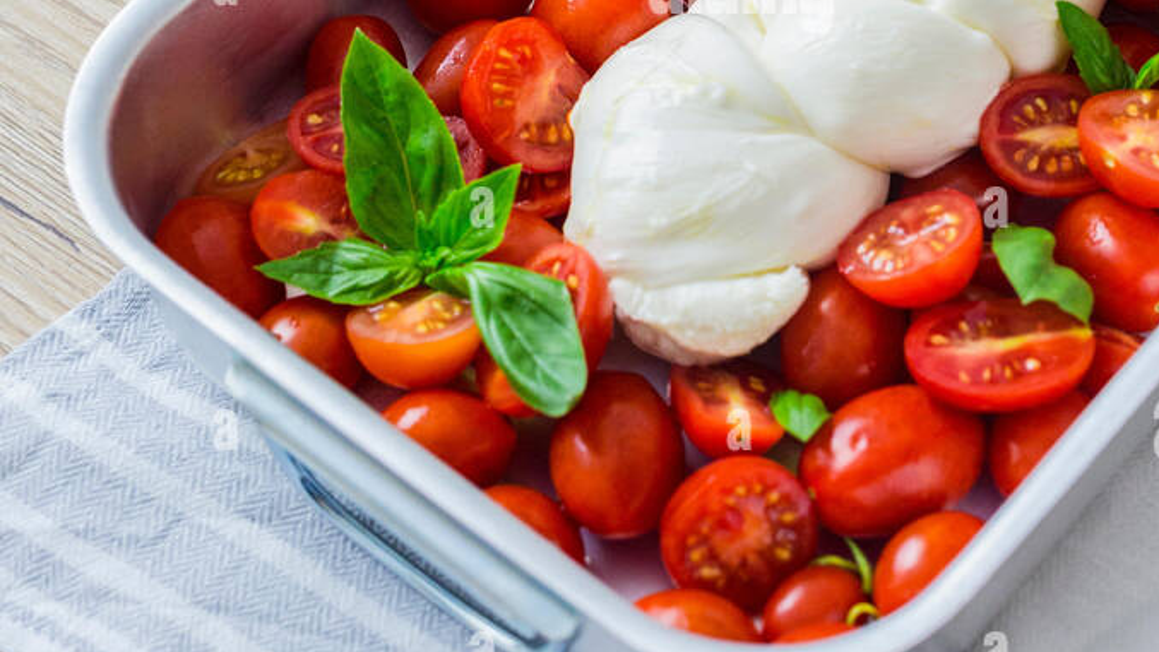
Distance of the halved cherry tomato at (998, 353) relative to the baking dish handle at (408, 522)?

That's roughly 4 inches.

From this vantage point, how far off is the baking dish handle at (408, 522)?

22 inches, roughly.

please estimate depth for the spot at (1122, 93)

It's about 24 inches away.

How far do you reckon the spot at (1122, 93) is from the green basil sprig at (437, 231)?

Roughly 5 inches in a straight line.

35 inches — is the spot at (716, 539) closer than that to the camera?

Yes.

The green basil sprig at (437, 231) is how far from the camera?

It's roughly 23 inches from the lens.

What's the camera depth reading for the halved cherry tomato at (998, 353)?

Maybe 23 inches.

